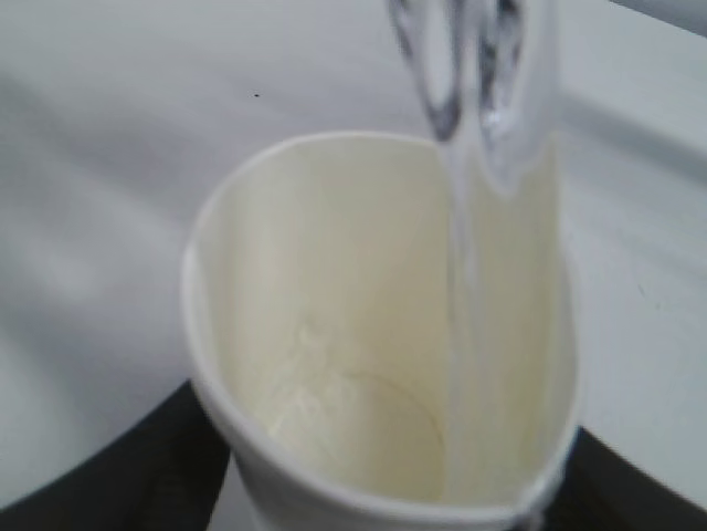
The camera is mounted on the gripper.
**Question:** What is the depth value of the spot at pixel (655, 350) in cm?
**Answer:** roughly 24.9 centimetres

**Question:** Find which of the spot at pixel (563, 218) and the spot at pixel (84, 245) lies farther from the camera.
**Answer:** the spot at pixel (563, 218)

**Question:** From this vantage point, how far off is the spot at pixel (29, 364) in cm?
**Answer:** roughly 20.2 centimetres

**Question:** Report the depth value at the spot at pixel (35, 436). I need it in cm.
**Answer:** roughly 18.4 centimetres

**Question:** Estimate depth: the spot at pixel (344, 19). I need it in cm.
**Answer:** roughly 47.1 centimetres

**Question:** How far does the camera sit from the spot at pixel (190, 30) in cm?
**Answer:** roughly 41.4 centimetres

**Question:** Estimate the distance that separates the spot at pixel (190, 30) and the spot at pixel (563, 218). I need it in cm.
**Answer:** roughly 30.3 centimetres

